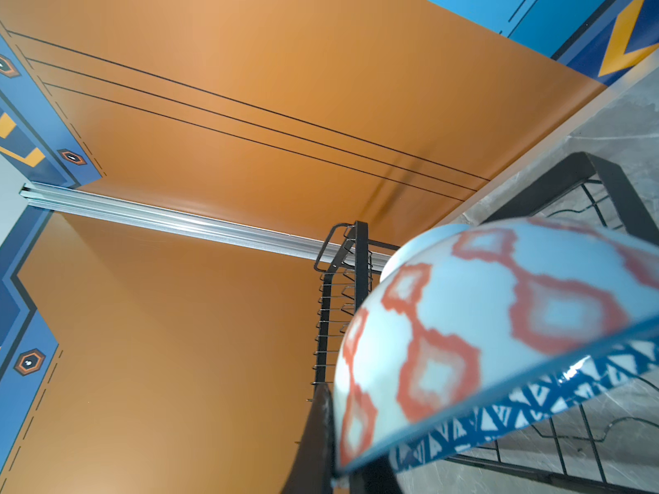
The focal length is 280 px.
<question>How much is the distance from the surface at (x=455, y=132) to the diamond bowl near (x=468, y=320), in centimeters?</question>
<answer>About 45.8 cm.</answer>
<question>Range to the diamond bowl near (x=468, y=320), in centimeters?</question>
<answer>The depth is 5.3 cm.</answer>
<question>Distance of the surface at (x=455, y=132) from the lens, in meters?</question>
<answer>I'd say 0.433 m.</answer>
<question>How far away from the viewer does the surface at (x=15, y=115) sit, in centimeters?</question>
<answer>That's 49.8 cm.</answer>
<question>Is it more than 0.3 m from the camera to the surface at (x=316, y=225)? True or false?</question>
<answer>true</answer>
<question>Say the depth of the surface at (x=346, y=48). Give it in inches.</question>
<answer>I'd say 13.4 in.</answer>
